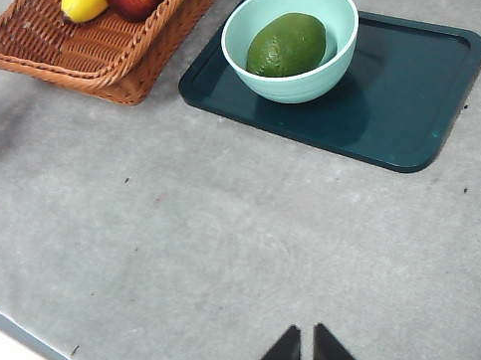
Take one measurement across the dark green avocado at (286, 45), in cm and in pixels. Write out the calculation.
Real size ≈ 6.6 cm
Edges: (250, 45), (325, 45)
Size in pixels = 325 - 250 = 75 px
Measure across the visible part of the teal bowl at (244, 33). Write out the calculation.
Real size ≈ 11.3 cm
Edges: (221, 49), (354, 49)
Size in pixels = 354 - 221 = 133 px
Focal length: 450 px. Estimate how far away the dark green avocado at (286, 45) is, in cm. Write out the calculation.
Depth = focal length × real size / size in pixels = 450 × 6.6 / 75 = 39.6 cm
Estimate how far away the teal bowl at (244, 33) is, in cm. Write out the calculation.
Depth = focal length × real size / size in pixels = 450 × 11.3 / 133 = 38.2 cm
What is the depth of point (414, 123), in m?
0.39
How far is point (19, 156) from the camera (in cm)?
45.9
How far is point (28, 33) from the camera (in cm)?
48.0
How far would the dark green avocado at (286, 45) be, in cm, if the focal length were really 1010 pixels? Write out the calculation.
Depth = focal length × real size / size in pixels = 1010 × 6.6 / 75 = 88.9 cm
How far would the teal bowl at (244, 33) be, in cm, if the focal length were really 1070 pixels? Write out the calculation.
Depth = focal length × real size / size in pixels = 1070 × 11.3 / 133 = 90.9 cm
